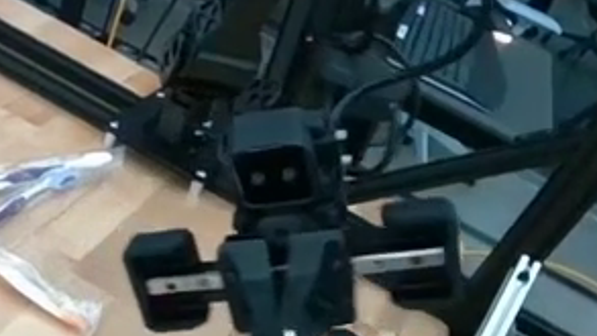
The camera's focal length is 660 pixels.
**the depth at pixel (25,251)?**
20.9 inches

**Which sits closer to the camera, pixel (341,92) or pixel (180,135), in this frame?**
pixel (341,92)

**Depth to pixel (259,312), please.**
13.8 inches

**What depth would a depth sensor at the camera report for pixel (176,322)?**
15.5 inches

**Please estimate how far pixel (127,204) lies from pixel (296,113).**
12.9 inches

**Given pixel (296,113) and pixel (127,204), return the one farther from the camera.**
pixel (127,204)

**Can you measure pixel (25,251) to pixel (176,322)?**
8.2 inches

